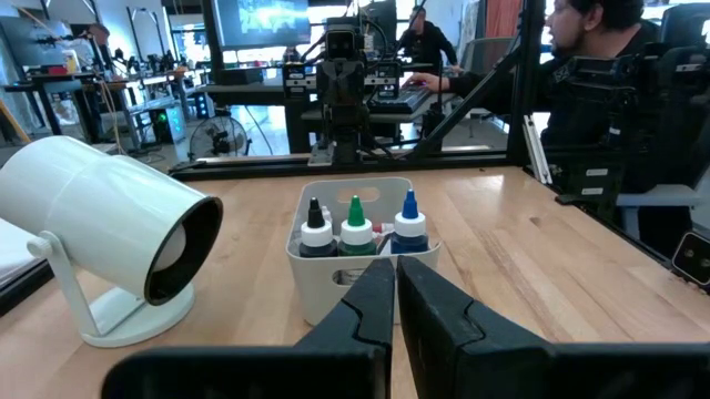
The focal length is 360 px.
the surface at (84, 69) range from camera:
3.28 meters
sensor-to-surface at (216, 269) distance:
0.43 meters
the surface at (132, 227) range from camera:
0.28 meters
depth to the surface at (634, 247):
0.42 meters
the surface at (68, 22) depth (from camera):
3.20 meters
